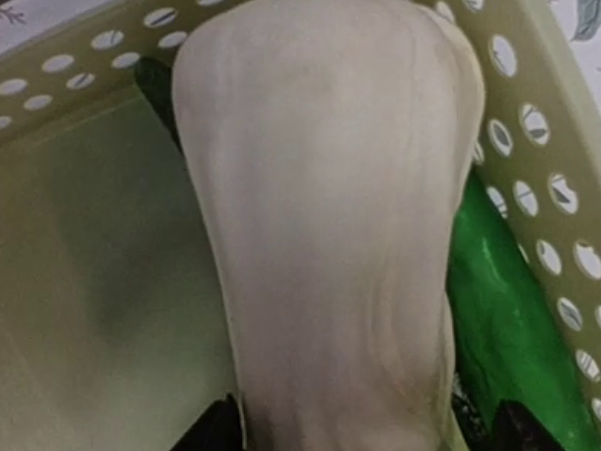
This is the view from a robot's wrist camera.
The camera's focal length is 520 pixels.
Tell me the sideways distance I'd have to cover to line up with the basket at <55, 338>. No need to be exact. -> left: 10 centimeters
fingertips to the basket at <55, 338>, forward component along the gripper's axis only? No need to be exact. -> about 4 centimeters
